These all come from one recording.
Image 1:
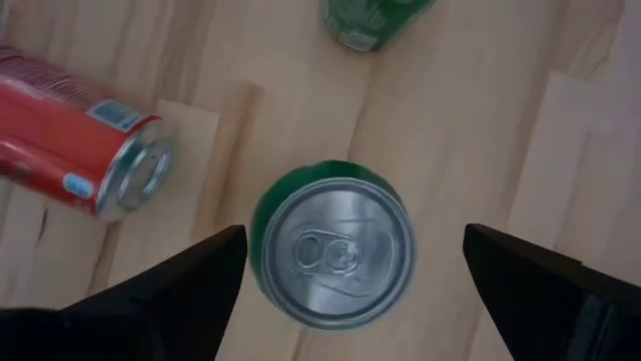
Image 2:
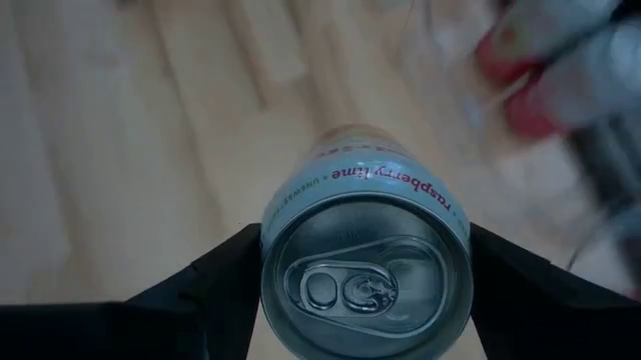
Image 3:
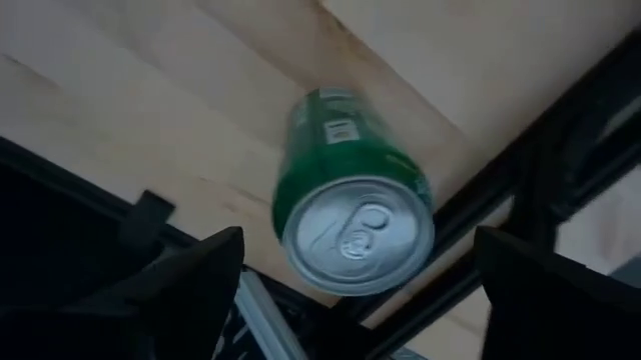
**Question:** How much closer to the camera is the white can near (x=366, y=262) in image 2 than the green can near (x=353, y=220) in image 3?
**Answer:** 3 centimeters

